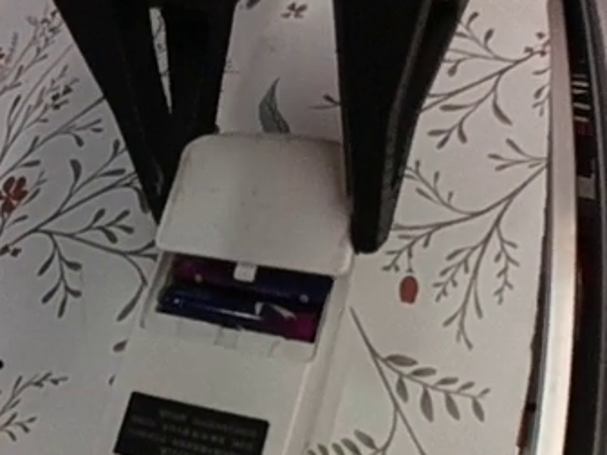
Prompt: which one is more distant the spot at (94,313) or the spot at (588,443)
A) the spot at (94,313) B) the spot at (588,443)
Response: A

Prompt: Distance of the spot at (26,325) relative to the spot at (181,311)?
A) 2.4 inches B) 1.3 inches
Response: A

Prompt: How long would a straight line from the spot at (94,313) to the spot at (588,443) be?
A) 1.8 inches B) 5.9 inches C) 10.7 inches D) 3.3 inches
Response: B

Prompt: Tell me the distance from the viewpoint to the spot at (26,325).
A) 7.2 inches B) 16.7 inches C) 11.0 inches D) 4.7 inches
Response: A

